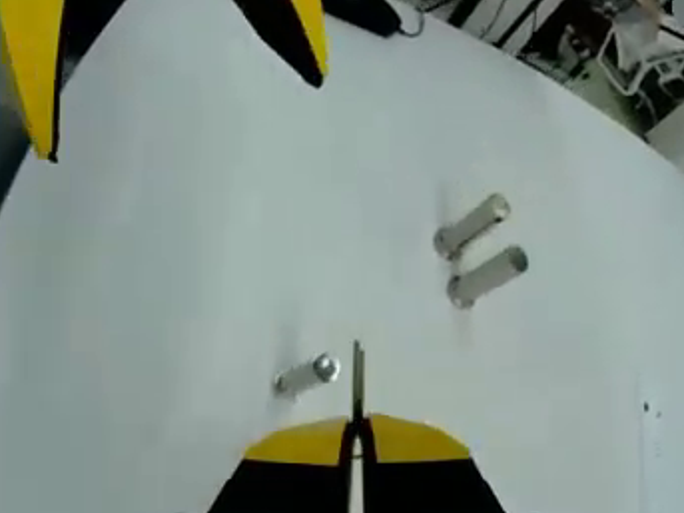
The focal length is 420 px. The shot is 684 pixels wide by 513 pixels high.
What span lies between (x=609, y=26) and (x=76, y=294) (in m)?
2.40

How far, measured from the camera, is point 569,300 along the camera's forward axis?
0.36 m

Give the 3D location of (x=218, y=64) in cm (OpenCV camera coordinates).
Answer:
(-10.1, -15.5, 31.0)

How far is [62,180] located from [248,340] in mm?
155

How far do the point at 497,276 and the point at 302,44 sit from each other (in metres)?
0.19

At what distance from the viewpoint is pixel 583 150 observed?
0.50m

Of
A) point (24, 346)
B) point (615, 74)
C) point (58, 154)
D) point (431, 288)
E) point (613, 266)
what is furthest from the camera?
point (615, 74)

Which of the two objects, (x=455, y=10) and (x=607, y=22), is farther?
(x=607, y=22)

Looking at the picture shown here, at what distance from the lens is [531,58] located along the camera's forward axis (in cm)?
204.1

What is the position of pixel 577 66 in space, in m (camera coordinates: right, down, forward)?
(1.331, -1.051, 1.948)

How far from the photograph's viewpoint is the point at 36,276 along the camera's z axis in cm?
19.6

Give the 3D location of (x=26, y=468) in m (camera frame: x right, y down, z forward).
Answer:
(-0.162, 0.113, 0.153)

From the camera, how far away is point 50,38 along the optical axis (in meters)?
0.08

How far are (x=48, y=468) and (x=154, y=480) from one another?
5.9 centimetres

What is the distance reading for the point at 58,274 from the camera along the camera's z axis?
0.664ft

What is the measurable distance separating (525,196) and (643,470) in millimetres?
322

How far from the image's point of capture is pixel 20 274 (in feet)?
0.63

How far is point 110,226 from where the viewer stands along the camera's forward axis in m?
0.23

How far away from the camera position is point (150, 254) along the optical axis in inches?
9.08

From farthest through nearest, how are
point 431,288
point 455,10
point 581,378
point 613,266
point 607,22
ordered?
point 607,22 → point 455,10 → point 613,266 → point 581,378 → point 431,288

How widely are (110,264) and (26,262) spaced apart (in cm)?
5.4

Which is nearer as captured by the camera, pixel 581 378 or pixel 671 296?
pixel 581 378

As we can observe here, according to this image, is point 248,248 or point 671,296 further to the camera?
point 671,296
